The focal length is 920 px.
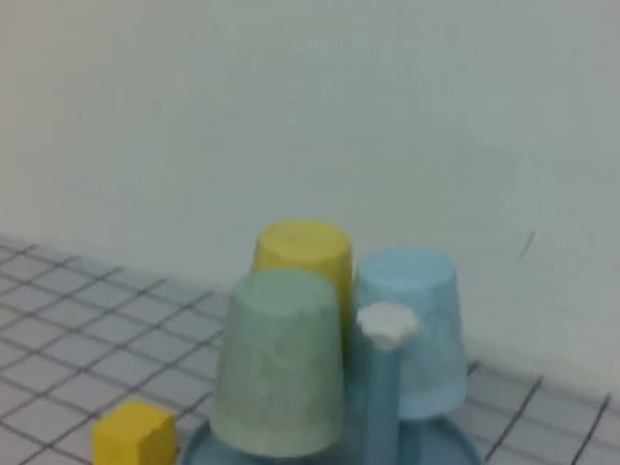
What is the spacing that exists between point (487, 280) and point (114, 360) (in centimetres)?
23.2

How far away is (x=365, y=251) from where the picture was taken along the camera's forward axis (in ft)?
1.96

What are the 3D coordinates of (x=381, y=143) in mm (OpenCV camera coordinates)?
(44, -55, 563)

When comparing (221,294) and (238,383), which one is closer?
(238,383)

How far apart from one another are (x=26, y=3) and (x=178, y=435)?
0.33m

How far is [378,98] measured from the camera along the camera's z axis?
0.55 meters

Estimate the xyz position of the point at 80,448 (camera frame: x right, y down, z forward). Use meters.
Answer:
(-0.120, 0.113, 0.490)

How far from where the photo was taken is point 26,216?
0.71 m

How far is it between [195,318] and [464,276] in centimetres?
17.7

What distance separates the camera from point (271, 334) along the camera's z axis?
0.40 metres

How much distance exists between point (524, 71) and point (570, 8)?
0.137 ft

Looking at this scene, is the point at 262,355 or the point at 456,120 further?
the point at 456,120

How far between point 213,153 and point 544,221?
0.729ft

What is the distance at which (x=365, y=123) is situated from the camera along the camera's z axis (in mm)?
563

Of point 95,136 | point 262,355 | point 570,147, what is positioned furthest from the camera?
point 95,136

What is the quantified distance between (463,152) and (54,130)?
1.002 feet

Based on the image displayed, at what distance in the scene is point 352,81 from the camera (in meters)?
0.56

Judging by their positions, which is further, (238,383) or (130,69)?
(130,69)

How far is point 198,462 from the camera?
1.569 feet

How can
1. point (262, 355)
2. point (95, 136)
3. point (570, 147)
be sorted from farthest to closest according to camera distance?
point (95, 136) → point (570, 147) → point (262, 355)

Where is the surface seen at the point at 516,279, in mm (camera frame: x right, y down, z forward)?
(124, 28, 557)

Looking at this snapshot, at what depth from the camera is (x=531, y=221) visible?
53.9cm

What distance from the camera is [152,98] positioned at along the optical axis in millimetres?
625
